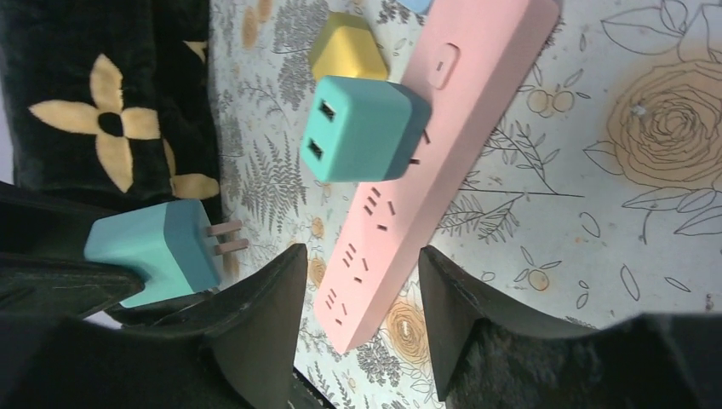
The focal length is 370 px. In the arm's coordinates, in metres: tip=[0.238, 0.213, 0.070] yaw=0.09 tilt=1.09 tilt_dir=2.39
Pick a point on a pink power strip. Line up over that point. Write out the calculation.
Pink power strip: at (482, 38)
Where the gripper would land: (465, 231)
Gap right in the picture: about 0.026 m
Gap up in the picture: about 0.083 m
Picture right, in the arm's axes = (cos(yaw), sin(yaw)) = (cos(0.09), sin(0.09)) = (0.996, 0.090)
Picture up, in the arm's axes = (-sin(yaw), cos(yaw)) = (-0.090, 0.996)
Move = gap right * picture right + gap up * picture up = 0.026 * (0.996, 0.090) + 0.083 * (-0.090, 0.996) = (0.018, 0.085) m
Target = tip + move = (0.238, 0.213) + (0.018, 0.085) = (0.256, 0.298) m
Distance to move = sqrt(0.018^2 + 0.085^2) = 0.087 m
Lined up before the move (within 0.02 m)? 0.087 >= 0.02, so no
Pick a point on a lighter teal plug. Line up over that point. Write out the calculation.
Lighter teal plug: at (369, 115)
Where the gripper would land: (465, 231)
Gap right in the picture: about 0.002 m
Gap up in the picture: about 0.055 m
Picture right, in the arm's axes = (cos(yaw), sin(yaw)) = (cos(0.09), sin(0.09)) = (0.996, 0.090)
Picture up, in the arm's axes = (-sin(yaw), cos(yaw)) = (-0.090, 0.996)
Move = gap right * picture right + gap up * picture up = 0.002 * (0.996, 0.090) + 0.055 * (-0.090, 0.996) = (-0.003, 0.055) m
Target = tip + move = (0.238, 0.213) + (-0.003, 0.055) = (0.235, 0.268) m
Distance to move = sqrt((-0.003)^2 + 0.055^2) = 0.055 m
Lined up before the move (within 0.02 m)? 0.055 >= 0.02, so no
